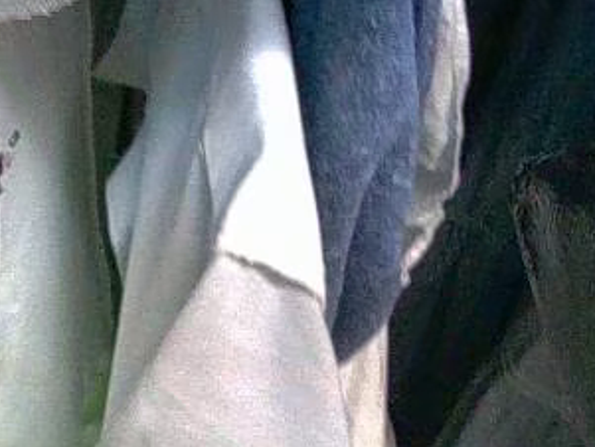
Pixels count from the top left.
Between pixel (x=572, y=266) and pixel (x=382, y=88), the nearer to the camera turns out to be pixel (x=572, y=266).
The camera's distance to pixel (x=378, y=159) comes out to 19.4 centimetres.
Relative to the camera, the blue cloth at (x=358, y=60) sits at a depth of 18.9 centimetres.
Measured from the camera, pixel (x=271, y=119) is 18.4 centimetres away.
In this image, the depth of pixel (x=586, y=252) is roughly 9.0 centimetres.
